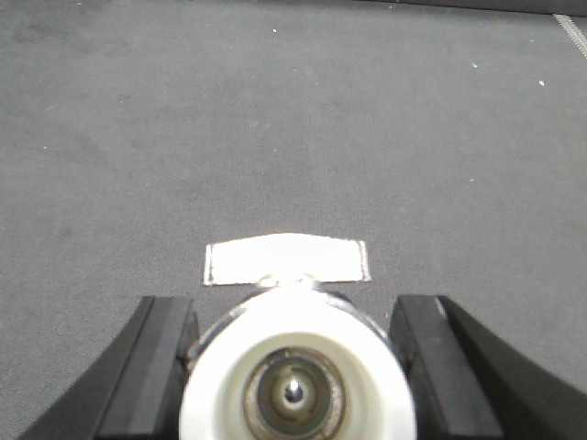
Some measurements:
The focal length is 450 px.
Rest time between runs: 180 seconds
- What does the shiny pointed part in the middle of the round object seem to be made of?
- Shiny metal
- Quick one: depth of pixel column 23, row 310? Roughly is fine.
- 388 mm
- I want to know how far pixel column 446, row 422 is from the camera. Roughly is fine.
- 74 mm
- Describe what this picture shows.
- A round white object with a shiny centre sits between two dark gripper fingers, in front of a plain dark grey surface with a pale strip on it.
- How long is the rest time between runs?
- 180 seconds
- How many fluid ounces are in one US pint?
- 16 fluid ounces
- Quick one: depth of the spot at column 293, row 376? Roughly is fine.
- 99 mm
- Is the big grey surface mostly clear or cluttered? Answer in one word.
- Clear
